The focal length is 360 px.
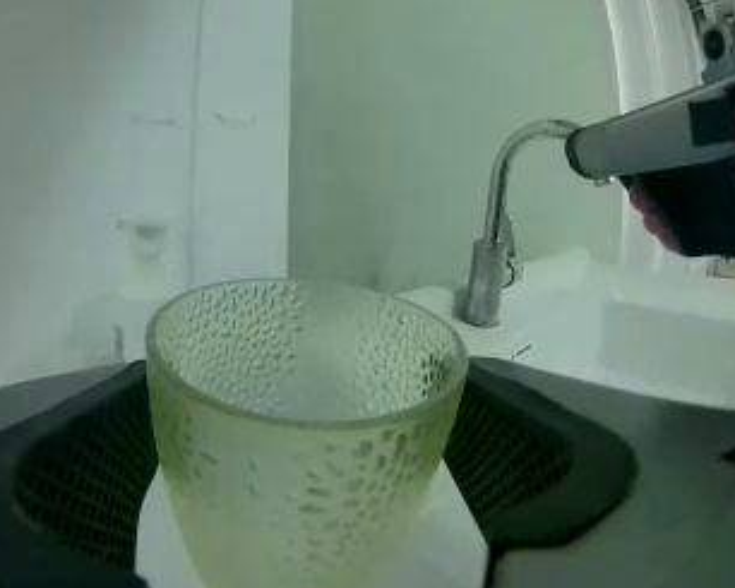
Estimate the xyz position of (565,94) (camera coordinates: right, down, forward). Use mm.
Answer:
(610, -541, 918)

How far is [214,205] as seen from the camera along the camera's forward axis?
0.949 feet

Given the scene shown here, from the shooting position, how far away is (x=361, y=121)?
1.688 ft

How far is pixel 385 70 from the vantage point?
0.520 metres

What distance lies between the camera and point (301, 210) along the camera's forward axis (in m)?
0.490

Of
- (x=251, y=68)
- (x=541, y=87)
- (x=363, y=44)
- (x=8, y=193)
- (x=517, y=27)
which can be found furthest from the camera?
(x=541, y=87)

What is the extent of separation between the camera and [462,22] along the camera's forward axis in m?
0.610

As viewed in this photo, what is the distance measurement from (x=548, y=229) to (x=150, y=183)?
0.960 m

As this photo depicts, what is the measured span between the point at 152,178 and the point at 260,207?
0.332ft

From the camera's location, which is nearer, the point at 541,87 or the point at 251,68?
the point at 251,68

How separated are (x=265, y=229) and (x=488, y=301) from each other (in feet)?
0.979

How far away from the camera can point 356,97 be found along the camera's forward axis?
0.499 metres

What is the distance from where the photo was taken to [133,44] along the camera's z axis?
0.206 m

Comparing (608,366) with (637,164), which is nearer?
(637,164)

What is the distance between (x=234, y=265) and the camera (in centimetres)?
31.6

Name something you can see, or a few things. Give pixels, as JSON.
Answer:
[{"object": "cup", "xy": [306, 447]}]

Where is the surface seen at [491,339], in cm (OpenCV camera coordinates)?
(15.0, 5.9, 45.8)

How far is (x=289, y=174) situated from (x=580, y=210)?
3.196 feet
